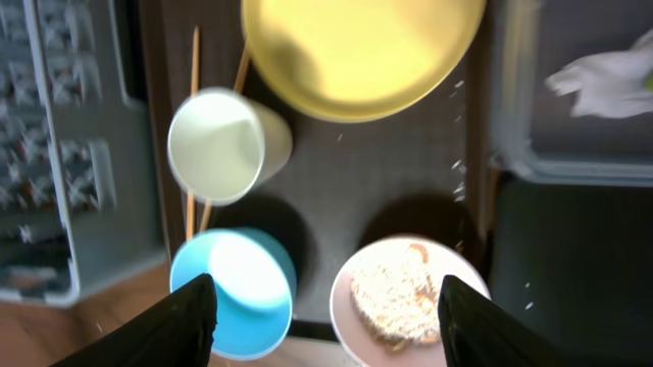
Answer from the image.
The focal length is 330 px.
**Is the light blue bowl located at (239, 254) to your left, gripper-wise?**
Yes

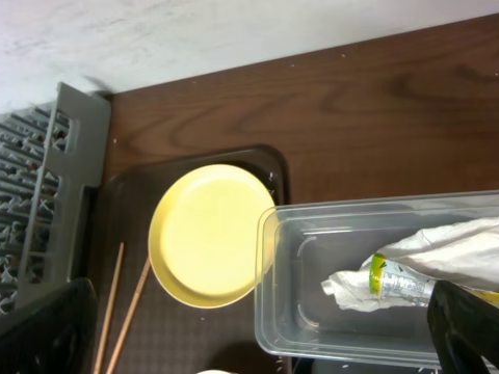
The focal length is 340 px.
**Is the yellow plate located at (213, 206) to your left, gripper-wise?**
Yes

